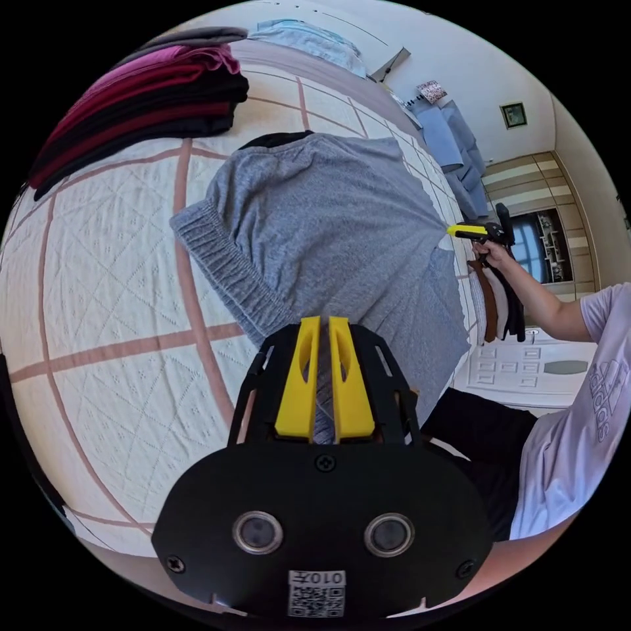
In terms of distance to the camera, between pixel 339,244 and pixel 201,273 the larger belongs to pixel 339,244.
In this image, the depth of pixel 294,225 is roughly 18 centimetres.
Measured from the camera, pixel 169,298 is 13 centimetres away.
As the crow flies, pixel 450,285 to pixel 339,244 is 43 centimetres.
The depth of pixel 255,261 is 16 centimetres.
